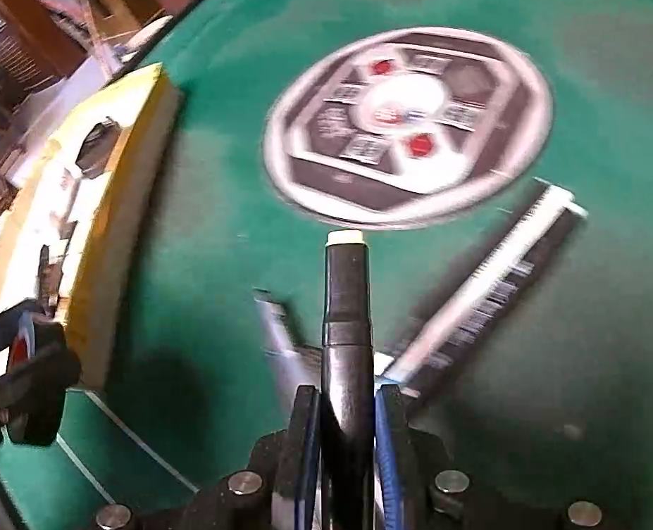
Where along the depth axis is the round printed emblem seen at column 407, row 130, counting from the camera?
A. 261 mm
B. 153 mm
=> A
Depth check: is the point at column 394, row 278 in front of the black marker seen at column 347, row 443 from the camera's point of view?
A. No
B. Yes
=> A
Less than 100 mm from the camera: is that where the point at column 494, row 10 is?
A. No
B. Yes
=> A
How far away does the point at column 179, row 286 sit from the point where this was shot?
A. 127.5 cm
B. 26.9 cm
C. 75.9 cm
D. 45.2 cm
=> B
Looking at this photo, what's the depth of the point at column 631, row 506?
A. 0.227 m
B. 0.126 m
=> B
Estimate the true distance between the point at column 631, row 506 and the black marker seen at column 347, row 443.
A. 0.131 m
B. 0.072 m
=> A
